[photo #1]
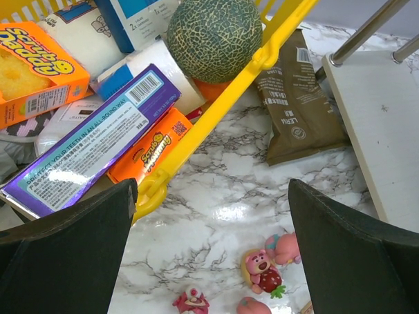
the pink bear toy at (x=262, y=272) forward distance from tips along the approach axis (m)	0.035
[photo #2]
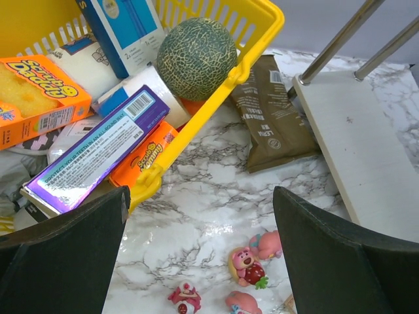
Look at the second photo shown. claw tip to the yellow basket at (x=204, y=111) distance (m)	0.136
